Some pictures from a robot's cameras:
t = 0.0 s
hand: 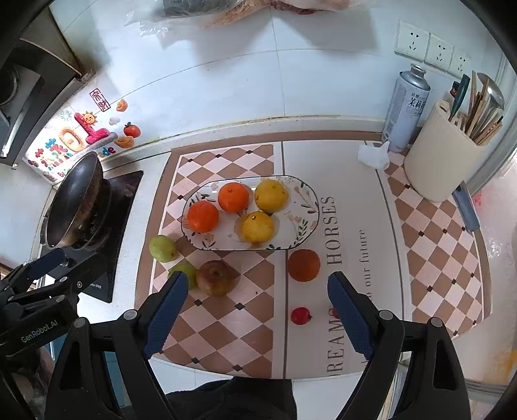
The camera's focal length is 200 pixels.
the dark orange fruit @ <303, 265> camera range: 0.300 m
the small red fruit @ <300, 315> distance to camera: 0.288 m
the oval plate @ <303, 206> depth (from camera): 0.379 m
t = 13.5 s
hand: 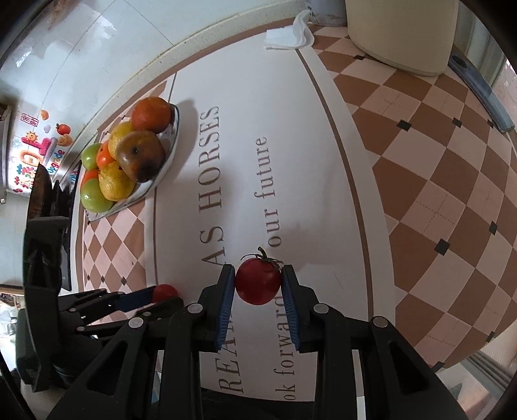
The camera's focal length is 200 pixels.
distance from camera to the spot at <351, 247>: 0.145 m
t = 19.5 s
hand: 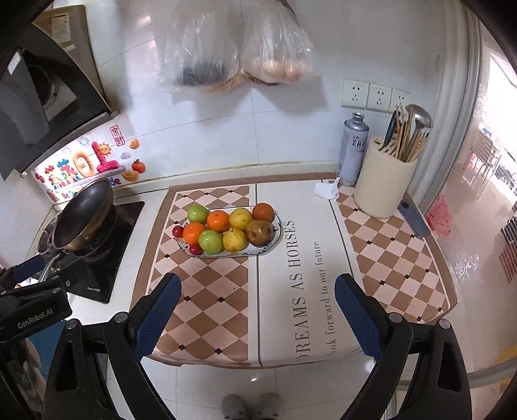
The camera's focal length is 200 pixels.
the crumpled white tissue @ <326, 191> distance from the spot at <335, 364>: 0.963 m
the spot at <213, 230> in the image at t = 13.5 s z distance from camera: 0.191 m
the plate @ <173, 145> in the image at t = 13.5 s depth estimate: 0.206 m
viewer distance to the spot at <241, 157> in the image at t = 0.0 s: 0.476 m
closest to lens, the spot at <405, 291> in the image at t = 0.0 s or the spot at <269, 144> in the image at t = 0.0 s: The spot at <405, 291> in the image at t = 0.0 s
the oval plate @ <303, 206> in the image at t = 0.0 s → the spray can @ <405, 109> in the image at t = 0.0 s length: 0.330 m
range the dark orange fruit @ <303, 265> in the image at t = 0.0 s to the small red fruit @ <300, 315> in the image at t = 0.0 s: 0.083 m
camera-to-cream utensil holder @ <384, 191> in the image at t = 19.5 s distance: 0.445 m
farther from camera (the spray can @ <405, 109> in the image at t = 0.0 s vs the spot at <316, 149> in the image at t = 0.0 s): The spot at <316, 149> in the image at t = 0.0 s
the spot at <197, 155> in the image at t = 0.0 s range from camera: 0.509 m
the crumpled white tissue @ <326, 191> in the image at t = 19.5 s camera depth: 0.593 m
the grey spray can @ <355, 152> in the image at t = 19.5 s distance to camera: 0.518 m
